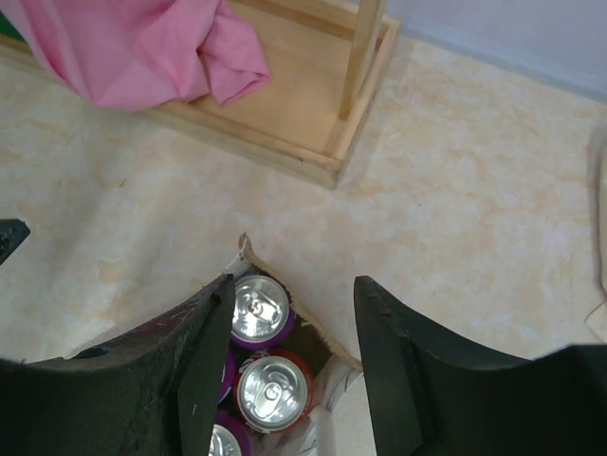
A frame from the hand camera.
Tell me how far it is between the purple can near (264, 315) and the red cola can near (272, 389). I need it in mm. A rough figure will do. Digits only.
57
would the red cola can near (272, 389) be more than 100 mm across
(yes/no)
no
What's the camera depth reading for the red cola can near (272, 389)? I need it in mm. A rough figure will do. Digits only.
286
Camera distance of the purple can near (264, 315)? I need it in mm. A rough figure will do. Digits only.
301
